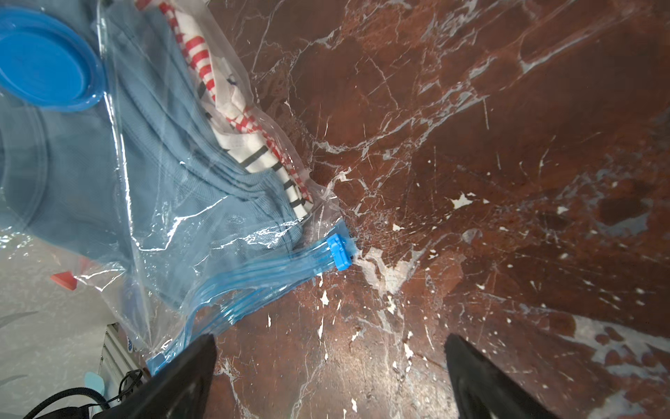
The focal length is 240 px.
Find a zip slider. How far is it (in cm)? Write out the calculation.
Pixel: (339, 251)
Opposite edges: (333, 235), (345, 269)
Span in the image = √((345 - 333)² + (269 - 235)²) = 36 px
Physical span ≈ 3.1 cm
Depth = focal length · physical span / span in the image = 240 · 3.1 / 36 = 20.7 cm
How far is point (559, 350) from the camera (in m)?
0.131
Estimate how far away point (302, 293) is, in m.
0.244
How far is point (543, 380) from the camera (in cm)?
13.3
